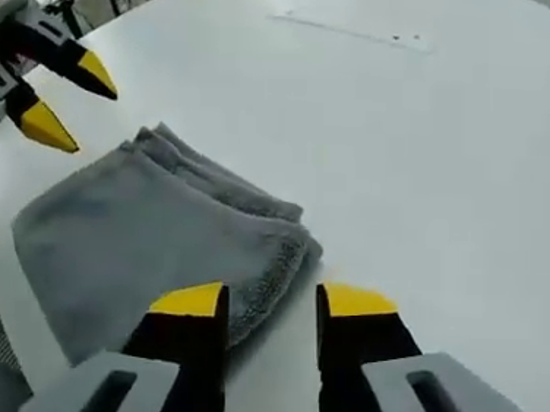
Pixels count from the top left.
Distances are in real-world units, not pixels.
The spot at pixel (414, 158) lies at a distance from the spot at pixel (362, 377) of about 0.231 m.
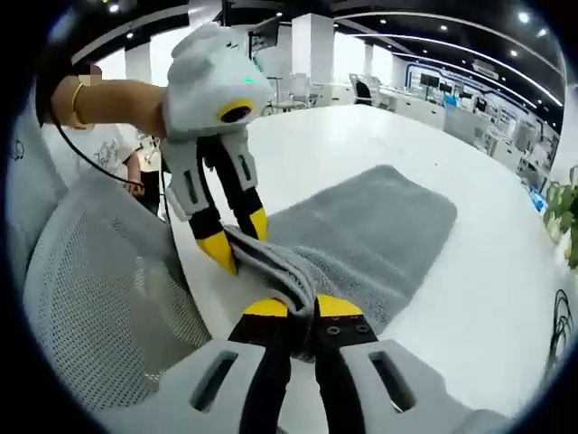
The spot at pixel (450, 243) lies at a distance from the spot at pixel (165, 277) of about 0.386 m.
